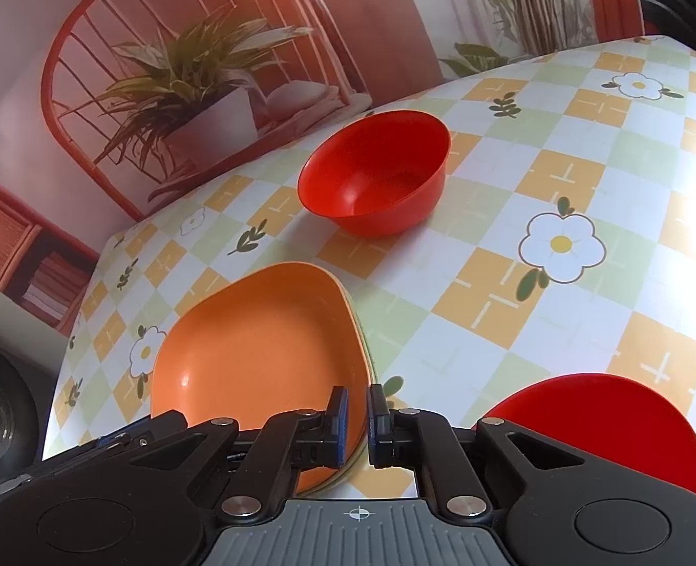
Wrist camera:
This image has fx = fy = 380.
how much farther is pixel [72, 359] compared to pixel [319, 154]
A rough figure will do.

By about 11 cm.

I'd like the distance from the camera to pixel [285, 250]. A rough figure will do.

Around 33 cm.

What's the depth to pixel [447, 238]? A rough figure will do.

Its depth is about 26 cm.

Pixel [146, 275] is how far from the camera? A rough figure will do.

42 cm.

